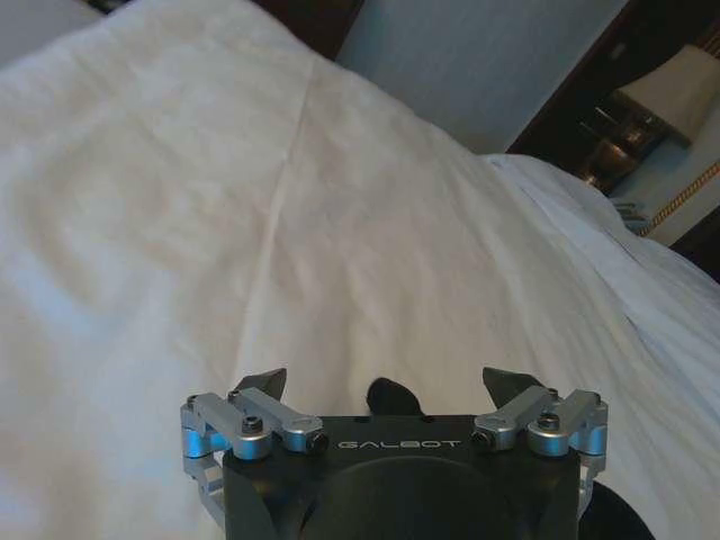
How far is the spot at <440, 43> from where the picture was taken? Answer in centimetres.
Roughly 300.9cm

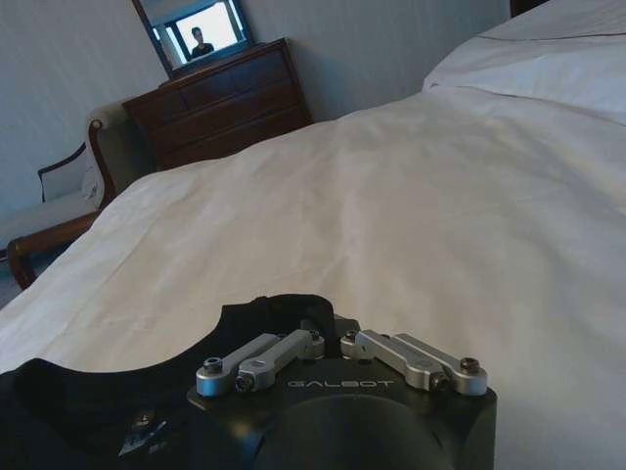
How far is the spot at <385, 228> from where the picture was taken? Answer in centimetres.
Roughly 45.3cm

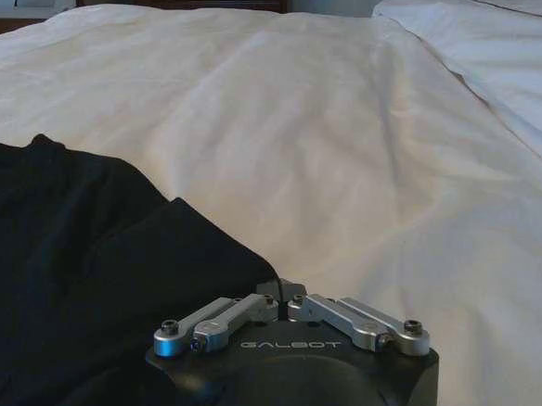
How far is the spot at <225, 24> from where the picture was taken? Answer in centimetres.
Roughly 92.0cm

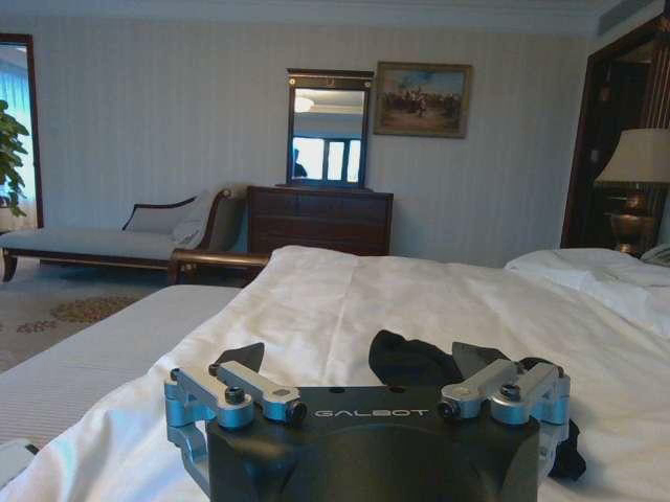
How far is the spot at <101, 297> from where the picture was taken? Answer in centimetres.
Roughly 300.9cm

